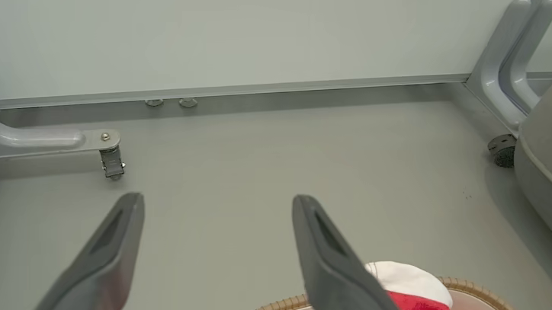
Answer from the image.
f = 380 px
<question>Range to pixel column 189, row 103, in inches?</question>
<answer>30.6 inches</answer>
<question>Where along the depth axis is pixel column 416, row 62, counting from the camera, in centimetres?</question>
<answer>79.1 centimetres</answer>
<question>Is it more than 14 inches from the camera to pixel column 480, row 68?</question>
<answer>Yep</answer>
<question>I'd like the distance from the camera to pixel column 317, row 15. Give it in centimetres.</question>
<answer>66.1 centimetres</answer>
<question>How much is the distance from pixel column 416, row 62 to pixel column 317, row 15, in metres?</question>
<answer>0.245 metres</answer>
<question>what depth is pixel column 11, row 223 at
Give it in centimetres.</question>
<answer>51.7 centimetres</answer>
